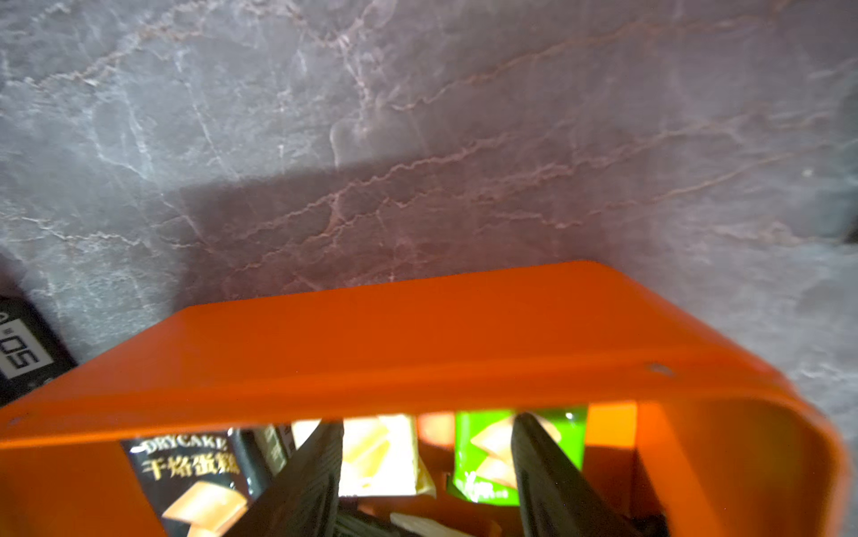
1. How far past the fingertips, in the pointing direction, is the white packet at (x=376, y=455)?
5 millimeters.
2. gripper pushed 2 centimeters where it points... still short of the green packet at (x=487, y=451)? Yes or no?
No.
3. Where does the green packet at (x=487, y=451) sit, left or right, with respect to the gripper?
Right.
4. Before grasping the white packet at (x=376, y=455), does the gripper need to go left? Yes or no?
Yes.
